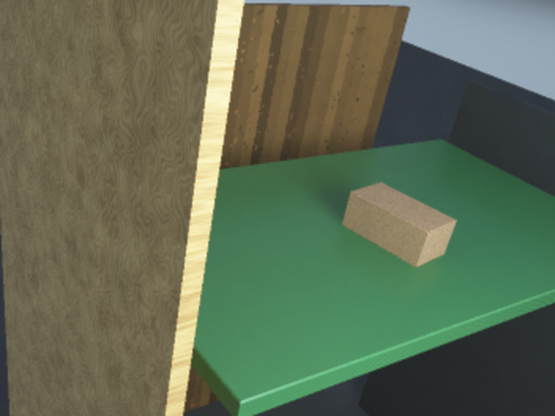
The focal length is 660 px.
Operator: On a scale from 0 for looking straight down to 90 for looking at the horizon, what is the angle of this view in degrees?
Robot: 64°
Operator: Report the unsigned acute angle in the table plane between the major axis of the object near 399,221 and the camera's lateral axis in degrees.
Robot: 44°
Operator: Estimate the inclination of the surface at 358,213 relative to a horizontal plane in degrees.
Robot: 90°
